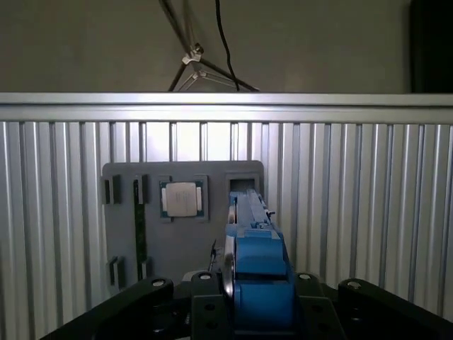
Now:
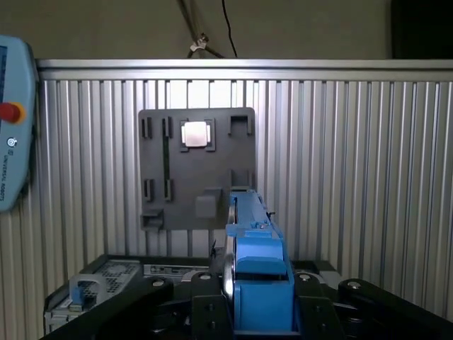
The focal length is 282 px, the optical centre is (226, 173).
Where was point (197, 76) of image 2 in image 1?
[183, 117]
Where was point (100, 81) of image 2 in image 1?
[50, 122]
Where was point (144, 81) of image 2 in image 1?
[110, 122]
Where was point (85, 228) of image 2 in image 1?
[33, 320]
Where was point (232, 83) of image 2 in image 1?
[232, 125]
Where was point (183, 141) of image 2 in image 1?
[164, 209]
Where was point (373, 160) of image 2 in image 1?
[423, 231]
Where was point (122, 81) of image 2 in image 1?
[81, 122]
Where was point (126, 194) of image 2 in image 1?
[88, 275]
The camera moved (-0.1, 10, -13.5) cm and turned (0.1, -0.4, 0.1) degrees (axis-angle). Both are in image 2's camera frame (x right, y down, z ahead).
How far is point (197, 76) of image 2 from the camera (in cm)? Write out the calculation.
Match in image 1: (183, 117)
Lens distortion: small
With the camera's turn undone = (183, 117) rotated by (-0.1, 0.4, -0.1) degrees = (185, 118)
Disparity in y = 118 − 76 = 42 px
Pixels from centre = 118 − 173 = -55 px
Depth = (focal length × move down − pixels from centre × move ahead) / disparity = (282 × 10 − (-55) × (-13.5)) / 42 = (2820 − 742.5) / 42 = 2077.5 / 42 = 49.5 cm
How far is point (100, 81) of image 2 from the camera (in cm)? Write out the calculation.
Match in image 1: (50, 122)
Lens distortion: small
With the camera's turn undone = (50, 122) rotated by (-0.1, 0.4, -0.1) degrees = (53, 123)
Disparity in x = 53 − 100 = -47 px
Pixels from centre = 53 − 226 = -173 px
Depth = (focal length × move right − pixels from centre × move ahead) / disparity = (282 × (-0.1) − (-173) × (-13.5)) / (-47) = (-28.2 − 2335.5) / (-47) = -2363.7 / (-47) = 50.3 cm
